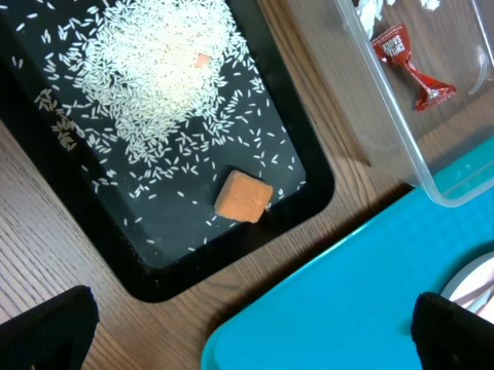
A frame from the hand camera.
Question: Estimate depth: the orange cube. I need it in inches. A rough figure will do. Just the number.
Answer: 11

Question: 2 in: is the orange cube wider than that? Return a boolean.
Answer: False

Question: The orange cube @ (241, 195) from the red wrapper @ (417, 75), distance, in inches? A rough figure will do. Just the number.
Answer: 7

